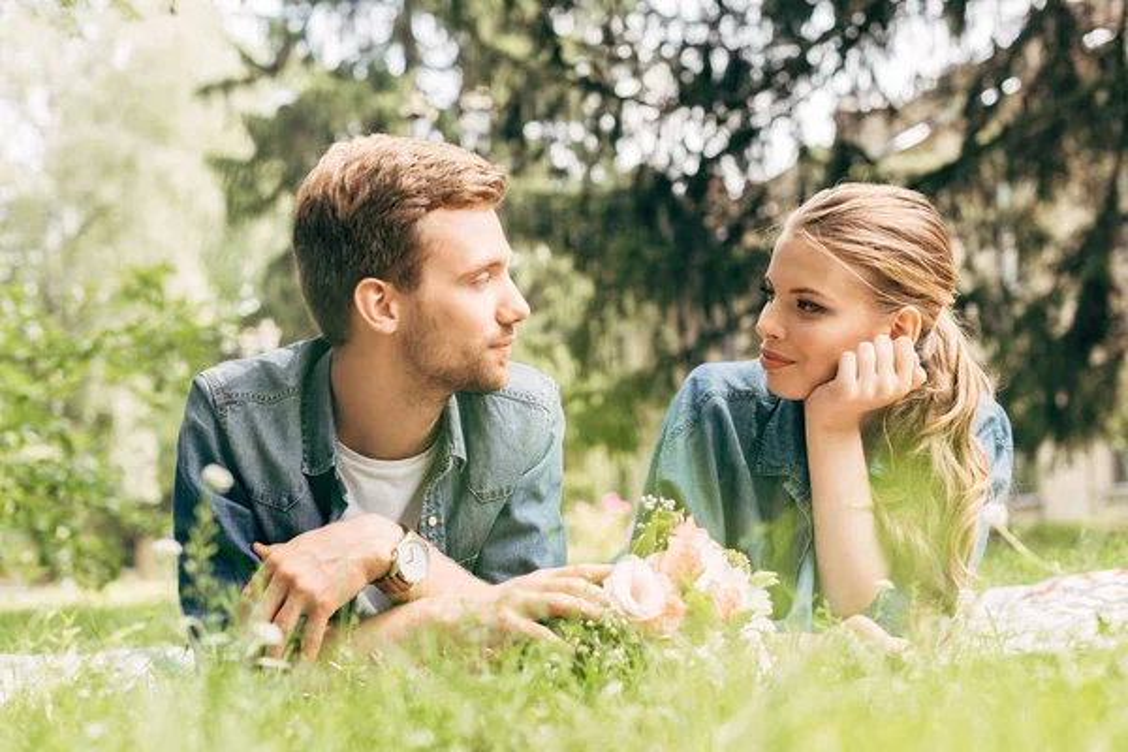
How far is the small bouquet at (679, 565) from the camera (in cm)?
227.9
